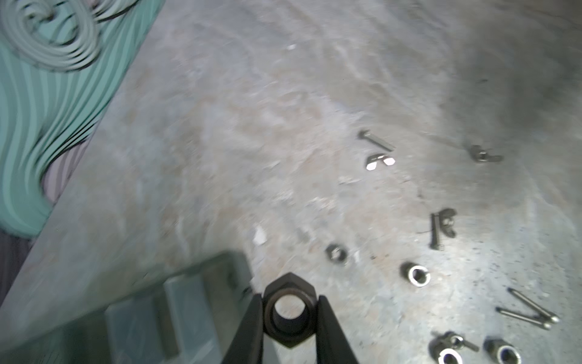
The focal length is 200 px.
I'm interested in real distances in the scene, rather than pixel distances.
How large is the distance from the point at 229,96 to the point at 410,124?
234 millimetres

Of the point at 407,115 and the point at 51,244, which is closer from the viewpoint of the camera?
the point at 407,115

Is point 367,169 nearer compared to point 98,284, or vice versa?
point 367,169

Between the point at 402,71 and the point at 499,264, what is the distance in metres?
0.220

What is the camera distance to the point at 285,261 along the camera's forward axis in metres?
0.234

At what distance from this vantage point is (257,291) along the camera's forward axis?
0.233 m

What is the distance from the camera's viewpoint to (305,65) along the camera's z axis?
272 mm

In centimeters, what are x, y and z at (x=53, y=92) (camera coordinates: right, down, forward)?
(-33.8, -12.4, 29.3)

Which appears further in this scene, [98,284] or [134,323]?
[98,284]

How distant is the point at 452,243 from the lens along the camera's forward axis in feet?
0.690

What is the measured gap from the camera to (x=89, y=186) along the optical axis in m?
0.297

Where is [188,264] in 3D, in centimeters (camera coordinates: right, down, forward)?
(-12.3, 9.2, 24.9)

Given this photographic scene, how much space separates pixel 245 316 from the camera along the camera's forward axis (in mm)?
78

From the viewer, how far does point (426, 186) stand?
22.3 centimetres

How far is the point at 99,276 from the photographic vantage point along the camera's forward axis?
0.265m

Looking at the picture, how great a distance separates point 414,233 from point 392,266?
0.040 meters

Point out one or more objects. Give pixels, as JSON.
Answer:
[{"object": "black hex nut", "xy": [289, 310]}]

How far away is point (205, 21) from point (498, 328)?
0.508 meters
